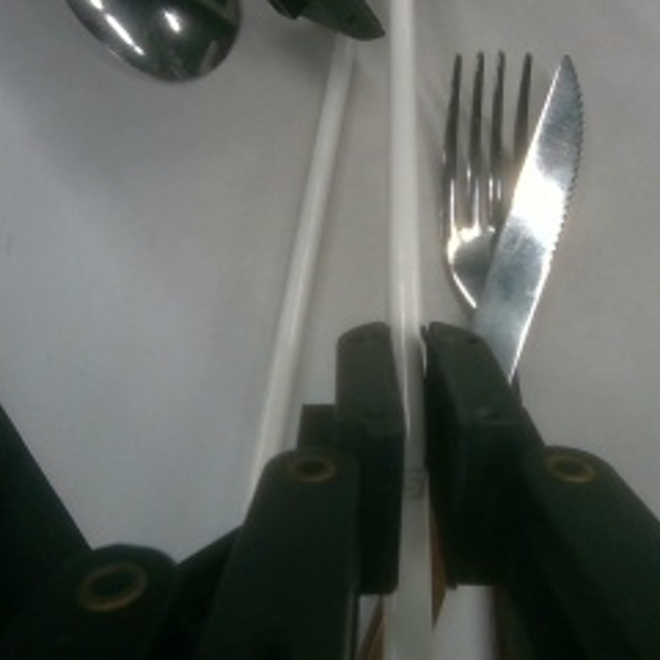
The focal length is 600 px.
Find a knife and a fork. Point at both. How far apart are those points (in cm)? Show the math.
Knife: pixel (532, 232), depth ≈ 15.4 cm
Fork: pixel (477, 180), depth ≈ 16.1 cm
Difference across the image ≈ 2.0 cm
Depth difference = 16.1 - 15.4 = 0.7 cm
Straight-line distance = √(difference across the image² + depth difference²) = √(2.0² + 0.7²) = 2.1 cm
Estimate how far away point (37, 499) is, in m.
0.153
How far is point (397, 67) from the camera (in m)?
0.164
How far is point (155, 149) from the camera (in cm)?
16.1
